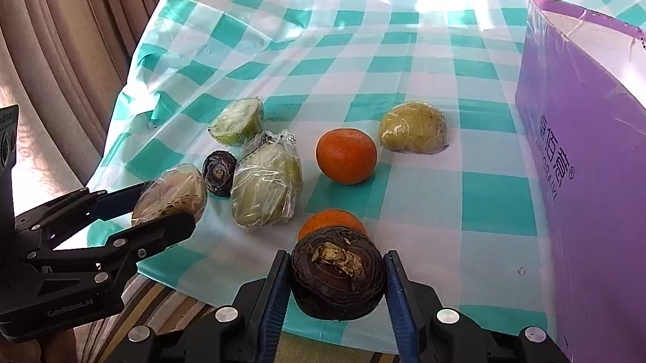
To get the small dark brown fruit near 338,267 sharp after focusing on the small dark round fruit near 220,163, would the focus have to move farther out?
no
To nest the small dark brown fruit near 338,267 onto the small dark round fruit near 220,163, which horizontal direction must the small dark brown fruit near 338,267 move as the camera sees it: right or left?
left
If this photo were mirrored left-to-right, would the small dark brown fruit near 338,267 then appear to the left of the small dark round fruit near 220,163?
yes
